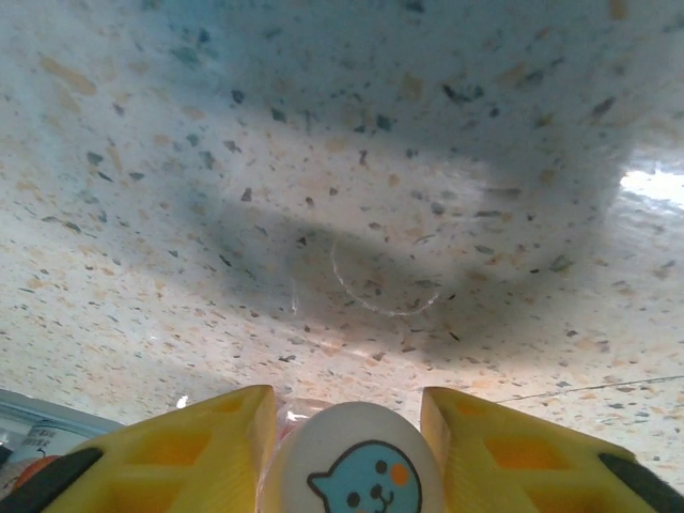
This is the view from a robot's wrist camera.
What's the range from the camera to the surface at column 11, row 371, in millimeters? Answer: The surface at column 11, row 371 appears at a camera distance of 189 millimeters.
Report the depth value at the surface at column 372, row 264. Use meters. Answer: The surface at column 372, row 264 has a depth from the camera of 0.072 meters.
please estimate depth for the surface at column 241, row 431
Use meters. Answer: The surface at column 241, row 431 is at a depth of 0.069 meters.
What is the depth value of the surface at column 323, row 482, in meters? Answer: From the lens, the surface at column 323, row 482 is about 0.064 meters away.
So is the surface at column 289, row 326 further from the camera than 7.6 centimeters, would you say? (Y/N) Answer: Y
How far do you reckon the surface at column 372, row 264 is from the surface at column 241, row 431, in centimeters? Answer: The Euclidean distance from the surface at column 372, row 264 to the surface at column 241, row 431 measures 3.6 centimeters.
